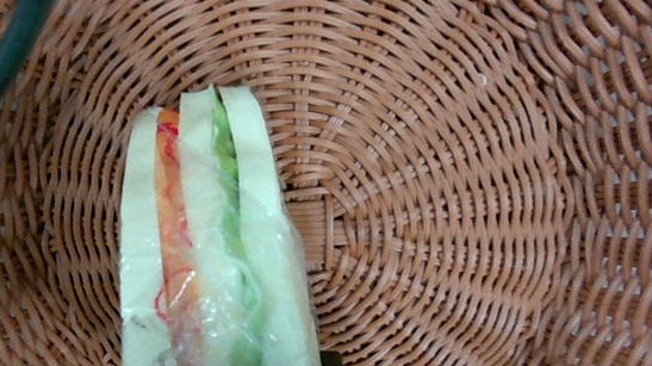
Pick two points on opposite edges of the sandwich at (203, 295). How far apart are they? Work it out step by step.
Physical span ≈ 5.1 cm
Endpoints: (121, 297), (308, 293)
Apparent span = √((308 - 121)² + (297 - 293)²) = 187 px
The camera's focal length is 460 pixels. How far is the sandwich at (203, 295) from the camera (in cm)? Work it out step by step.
Depth = focal length · physical span / apparent span = 460 · 5.1 / 187 = 12.5 cm
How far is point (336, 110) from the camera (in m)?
0.177
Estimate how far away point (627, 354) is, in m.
0.162
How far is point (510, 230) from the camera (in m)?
0.179
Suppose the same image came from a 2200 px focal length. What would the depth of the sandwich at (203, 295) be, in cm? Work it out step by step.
Depth = focal length · physical span / apparent span = 2200 · 5.1 / 187 = 60.0 cm
